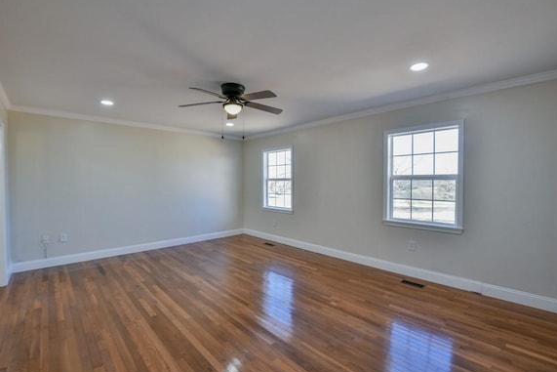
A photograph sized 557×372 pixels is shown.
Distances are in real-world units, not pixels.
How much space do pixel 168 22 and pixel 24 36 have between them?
118 centimetres

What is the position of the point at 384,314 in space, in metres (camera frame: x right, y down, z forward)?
(1.08, 1.30, 2.71)

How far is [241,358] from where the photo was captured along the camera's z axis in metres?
2.06

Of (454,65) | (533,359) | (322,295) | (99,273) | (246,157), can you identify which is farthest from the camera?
(246,157)

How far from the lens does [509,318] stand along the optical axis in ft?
8.59

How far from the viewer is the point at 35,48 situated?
2.28 m

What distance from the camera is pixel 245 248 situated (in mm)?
5341

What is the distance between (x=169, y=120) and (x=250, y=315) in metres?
3.72

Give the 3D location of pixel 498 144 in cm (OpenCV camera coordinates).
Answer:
(253, -48, 308)

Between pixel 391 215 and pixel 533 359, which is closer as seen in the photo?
pixel 533 359

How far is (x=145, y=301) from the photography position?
10.0 ft

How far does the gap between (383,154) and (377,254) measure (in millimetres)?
1539

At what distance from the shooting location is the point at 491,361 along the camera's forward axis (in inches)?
79.1

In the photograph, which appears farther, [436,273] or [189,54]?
[436,273]

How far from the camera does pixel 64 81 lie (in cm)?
303

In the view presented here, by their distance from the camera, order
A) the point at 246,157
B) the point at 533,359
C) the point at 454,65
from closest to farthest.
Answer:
the point at 533,359, the point at 454,65, the point at 246,157

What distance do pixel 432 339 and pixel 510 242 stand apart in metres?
1.61

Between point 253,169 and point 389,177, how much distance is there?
340 cm

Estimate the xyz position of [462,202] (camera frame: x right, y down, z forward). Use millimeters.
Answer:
(2279, 206, 3319)

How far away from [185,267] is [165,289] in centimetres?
86

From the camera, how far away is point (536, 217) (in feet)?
9.35

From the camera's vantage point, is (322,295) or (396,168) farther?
(396,168)

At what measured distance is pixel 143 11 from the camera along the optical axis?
1796 mm
